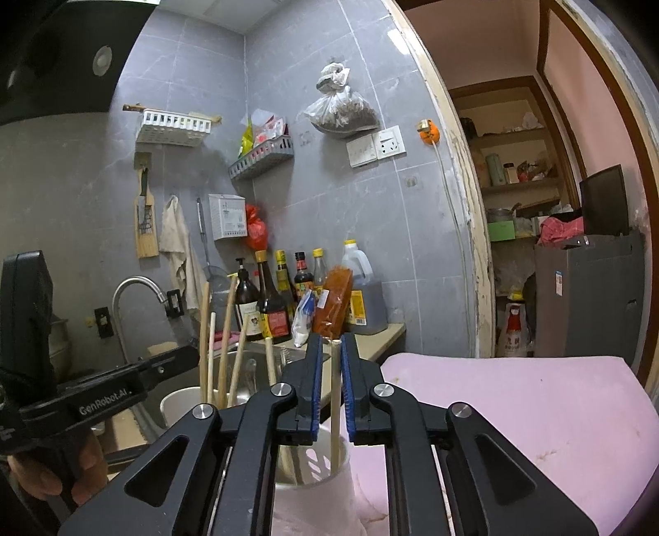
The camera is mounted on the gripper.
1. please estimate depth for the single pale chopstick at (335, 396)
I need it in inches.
4.4 inches, roughly.
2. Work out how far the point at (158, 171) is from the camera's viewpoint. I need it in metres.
Roughly 0.643 metres.
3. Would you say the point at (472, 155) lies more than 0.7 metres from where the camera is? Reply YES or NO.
YES.
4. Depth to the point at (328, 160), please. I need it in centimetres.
Roughly 74.2 centimetres from the viewpoint.
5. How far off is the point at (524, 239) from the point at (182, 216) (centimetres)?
My estimate is 196.9 centimetres.
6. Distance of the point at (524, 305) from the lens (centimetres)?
It's roughly 126.0 centimetres from the lens.
